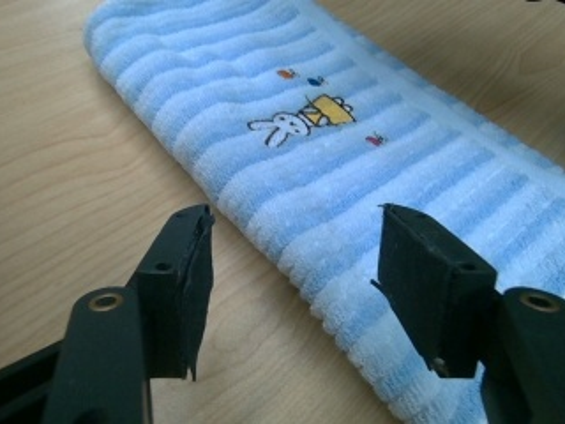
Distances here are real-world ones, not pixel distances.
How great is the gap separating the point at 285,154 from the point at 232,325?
75 millimetres

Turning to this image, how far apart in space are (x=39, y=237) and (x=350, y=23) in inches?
9.29

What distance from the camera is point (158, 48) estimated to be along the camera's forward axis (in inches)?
7.73

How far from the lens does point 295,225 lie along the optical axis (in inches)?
5.74

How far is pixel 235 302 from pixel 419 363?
0.218 ft

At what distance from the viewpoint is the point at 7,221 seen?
155 millimetres

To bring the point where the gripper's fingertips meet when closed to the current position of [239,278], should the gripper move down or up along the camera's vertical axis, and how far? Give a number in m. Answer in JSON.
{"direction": "down", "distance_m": 0.019}

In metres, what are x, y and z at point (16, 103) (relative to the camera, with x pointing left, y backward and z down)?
(0.143, -0.195, -0.058)

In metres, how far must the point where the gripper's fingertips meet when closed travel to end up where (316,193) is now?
0.050

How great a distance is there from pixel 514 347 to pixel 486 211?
0.416 feet

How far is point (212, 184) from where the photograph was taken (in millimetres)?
155

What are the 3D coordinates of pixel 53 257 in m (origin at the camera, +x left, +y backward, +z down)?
(0.093, -0.149, 0.018)

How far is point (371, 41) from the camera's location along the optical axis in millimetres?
237

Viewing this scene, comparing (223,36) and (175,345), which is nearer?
(175,345)

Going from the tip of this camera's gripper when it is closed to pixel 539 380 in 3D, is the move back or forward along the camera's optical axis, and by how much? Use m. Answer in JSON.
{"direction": "back", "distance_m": 0.060}

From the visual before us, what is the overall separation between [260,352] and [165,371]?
6.8 cm

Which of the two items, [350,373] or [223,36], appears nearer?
[350,373]

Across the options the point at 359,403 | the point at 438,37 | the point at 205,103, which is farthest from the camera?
the point at 438,37

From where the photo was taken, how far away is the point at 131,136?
19.0 centimetres

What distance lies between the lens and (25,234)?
153 mm

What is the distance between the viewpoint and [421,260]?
0.275ft

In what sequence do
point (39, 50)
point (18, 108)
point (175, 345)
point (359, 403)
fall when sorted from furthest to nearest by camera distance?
1. point (39, 50)
2. point (18, 108)
3. point (359, 403)
4. point (175, 345)

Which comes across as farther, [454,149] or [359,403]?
[454,149]

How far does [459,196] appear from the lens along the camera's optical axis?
17.7 centimetres

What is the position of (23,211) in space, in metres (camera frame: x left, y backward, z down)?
(0.113, -0.159, 0.000)

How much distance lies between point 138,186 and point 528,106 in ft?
0.736

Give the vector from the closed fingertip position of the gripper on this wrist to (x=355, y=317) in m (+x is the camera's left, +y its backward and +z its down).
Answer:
(-0.022, -0.016, 0.027)
